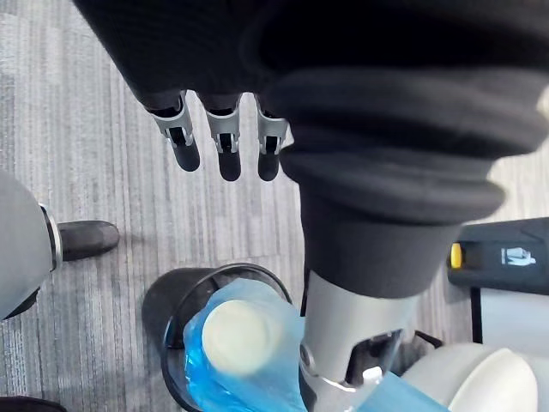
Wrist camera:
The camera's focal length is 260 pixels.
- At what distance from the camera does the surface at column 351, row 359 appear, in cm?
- 8.2 cm
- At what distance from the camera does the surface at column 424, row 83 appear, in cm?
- 4.3 cm
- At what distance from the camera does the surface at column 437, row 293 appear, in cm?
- 125.3 cm
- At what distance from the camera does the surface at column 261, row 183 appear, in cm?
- 68.6 cm
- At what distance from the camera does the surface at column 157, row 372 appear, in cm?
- 52.6 cm
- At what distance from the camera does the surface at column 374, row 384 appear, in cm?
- 9.2 cm
